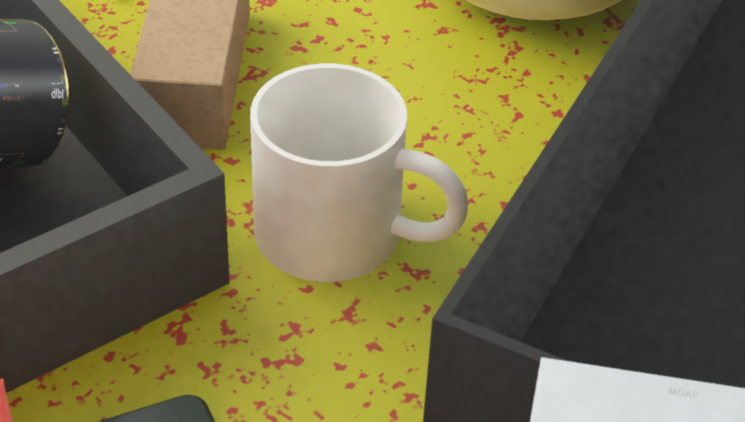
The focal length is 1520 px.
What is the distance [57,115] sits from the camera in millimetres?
737

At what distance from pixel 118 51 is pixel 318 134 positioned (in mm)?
164

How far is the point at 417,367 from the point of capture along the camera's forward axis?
0.723m

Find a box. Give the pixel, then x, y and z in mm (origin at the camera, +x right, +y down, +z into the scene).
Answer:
(193, 63), at (-95, -78, 807)

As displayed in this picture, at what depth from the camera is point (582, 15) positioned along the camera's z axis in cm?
89.5

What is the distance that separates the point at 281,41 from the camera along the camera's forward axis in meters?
0.898

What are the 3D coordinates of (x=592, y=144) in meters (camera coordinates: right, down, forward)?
(0.105, -0.032, 0.725)

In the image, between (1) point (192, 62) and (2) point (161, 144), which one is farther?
(1) point (192, 62)

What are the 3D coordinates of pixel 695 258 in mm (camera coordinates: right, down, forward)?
(165, 24, 777)

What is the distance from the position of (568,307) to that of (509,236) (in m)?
0.129

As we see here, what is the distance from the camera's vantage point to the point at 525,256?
67.5 centimetres

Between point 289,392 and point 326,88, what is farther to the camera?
point 326,88

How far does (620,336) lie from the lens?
738 millimetres

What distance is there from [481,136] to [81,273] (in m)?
0.258

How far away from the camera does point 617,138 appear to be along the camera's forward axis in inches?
30.61

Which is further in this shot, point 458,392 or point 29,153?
point 29,153

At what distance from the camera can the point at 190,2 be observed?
0.845 meters

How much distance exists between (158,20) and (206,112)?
6.4 centimetres
